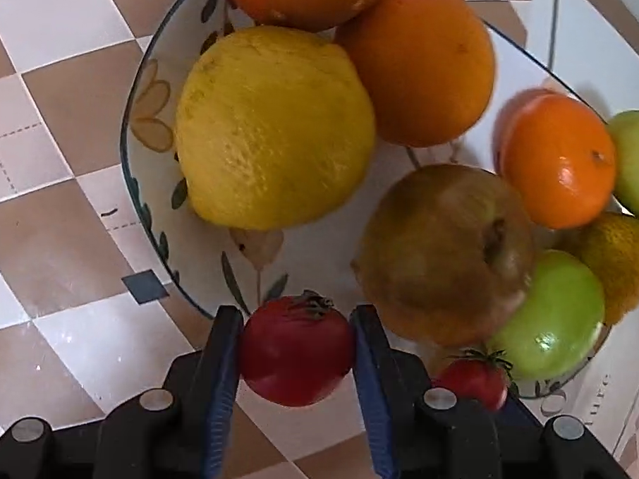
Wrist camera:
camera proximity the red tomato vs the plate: The red tomato
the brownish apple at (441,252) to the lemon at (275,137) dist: 6.1 centimeters
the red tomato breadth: 3.2 centimeters
